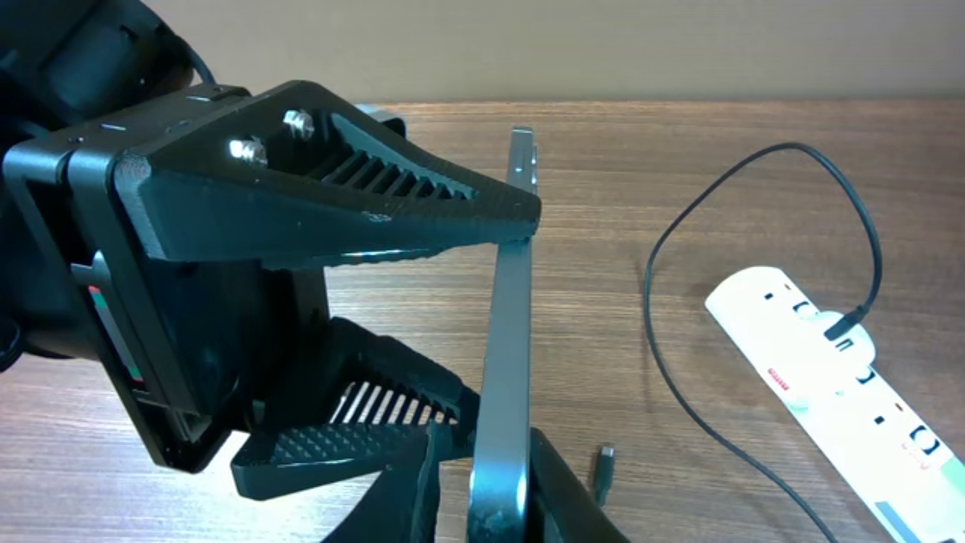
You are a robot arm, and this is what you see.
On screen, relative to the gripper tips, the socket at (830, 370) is higher.
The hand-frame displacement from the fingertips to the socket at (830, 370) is 9.2 in to the right, 4.9 in down and 7.7 in forward.
